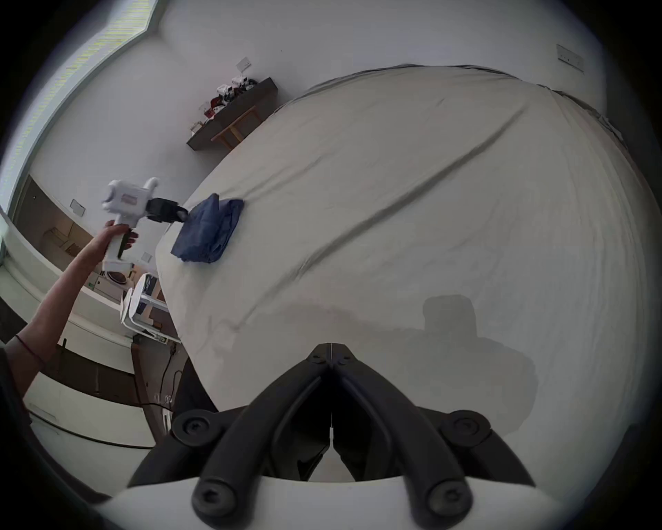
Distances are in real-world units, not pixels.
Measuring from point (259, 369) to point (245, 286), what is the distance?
0.136 m

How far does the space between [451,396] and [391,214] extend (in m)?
0.222

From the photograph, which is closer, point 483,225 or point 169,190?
point 483,225

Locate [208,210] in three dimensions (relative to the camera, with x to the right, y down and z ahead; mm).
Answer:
(-283, -127, 384)

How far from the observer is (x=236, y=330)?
0.880 feet

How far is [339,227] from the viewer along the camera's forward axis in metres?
0.274

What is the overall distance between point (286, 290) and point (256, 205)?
245mm

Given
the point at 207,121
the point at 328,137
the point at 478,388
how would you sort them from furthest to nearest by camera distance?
the point at 207,121 → the point at 328,137 → the point at 478,388

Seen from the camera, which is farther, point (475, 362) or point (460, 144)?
point (460, 144)

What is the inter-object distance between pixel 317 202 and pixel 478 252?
25.2 centimetres

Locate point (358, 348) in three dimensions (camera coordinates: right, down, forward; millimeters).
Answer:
(29, 85, 189)

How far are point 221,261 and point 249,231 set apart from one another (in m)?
0.088

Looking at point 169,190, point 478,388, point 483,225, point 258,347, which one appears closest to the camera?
point 478,388

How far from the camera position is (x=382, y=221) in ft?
0.817

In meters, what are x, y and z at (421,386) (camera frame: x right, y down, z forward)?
(0.083, 0.111, 0.147)

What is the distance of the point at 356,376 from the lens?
74 millimetres

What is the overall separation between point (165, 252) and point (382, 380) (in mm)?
907

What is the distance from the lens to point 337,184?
0.323 m

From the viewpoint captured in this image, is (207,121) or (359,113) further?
(207,121)

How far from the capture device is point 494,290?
154 mm

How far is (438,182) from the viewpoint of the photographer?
240 mm

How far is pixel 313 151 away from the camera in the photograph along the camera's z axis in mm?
422

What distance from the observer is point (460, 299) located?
0.168 m
